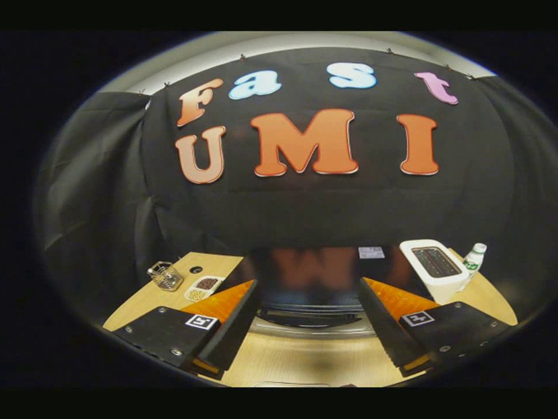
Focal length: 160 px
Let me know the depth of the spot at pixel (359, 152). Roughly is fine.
49 cm.

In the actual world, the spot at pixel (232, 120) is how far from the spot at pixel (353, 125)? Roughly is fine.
49 cm.

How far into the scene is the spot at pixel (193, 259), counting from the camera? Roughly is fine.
64 cm.

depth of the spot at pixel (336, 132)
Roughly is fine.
49 cm.

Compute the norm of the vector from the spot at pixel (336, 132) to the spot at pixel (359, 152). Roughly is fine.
11 cm.

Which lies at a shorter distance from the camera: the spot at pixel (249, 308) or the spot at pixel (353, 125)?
The spot at pixel (249, 308).

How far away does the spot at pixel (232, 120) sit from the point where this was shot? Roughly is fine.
56 cm.

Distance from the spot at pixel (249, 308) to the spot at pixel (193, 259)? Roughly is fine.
68 cm.

